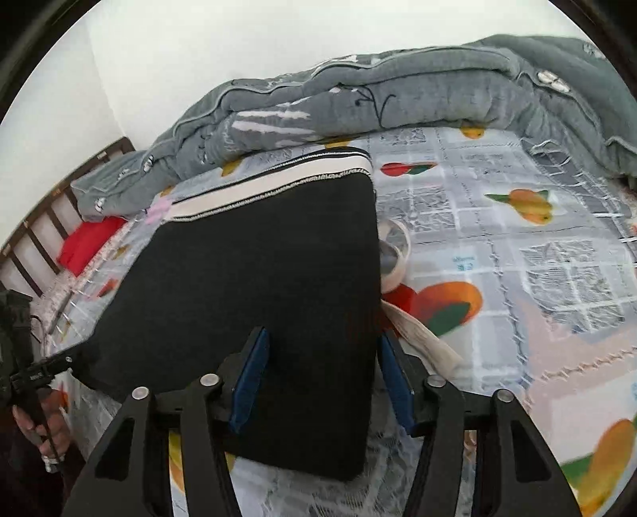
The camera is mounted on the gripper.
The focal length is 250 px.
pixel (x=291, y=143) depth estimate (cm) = 42.4
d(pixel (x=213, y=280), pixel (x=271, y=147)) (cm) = 37.3
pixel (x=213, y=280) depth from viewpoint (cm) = 17.0
